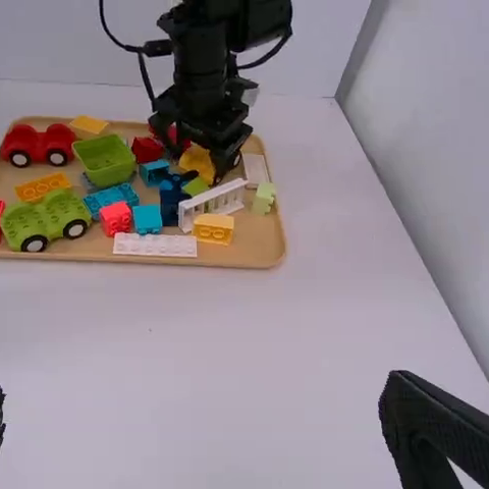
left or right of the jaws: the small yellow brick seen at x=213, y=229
From what I can see, right.
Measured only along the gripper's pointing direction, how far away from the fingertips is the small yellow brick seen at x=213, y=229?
The small yellow brick seen at x=213, y=229: 36.7 centimeters.
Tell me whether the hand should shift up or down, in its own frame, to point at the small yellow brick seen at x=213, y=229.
The gripper should go down.
